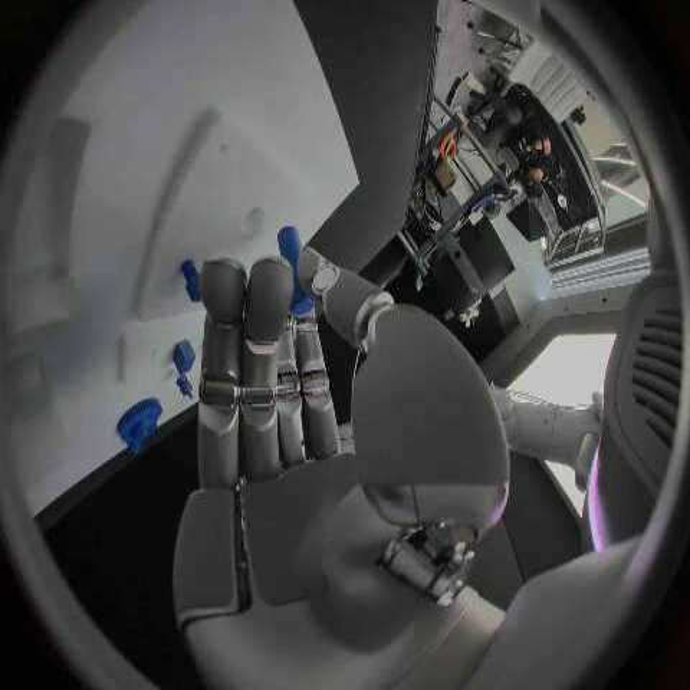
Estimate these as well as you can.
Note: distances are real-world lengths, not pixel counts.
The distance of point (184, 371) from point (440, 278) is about 121.7 centimeters.
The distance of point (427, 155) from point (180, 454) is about 156.8 centimeters.
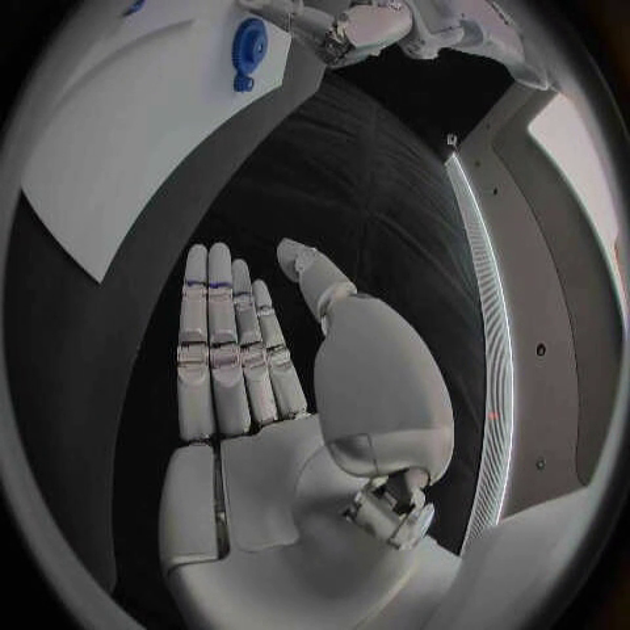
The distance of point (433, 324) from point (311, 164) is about 103.1 centimeters.
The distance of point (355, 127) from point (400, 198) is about 71.6 centimeters.
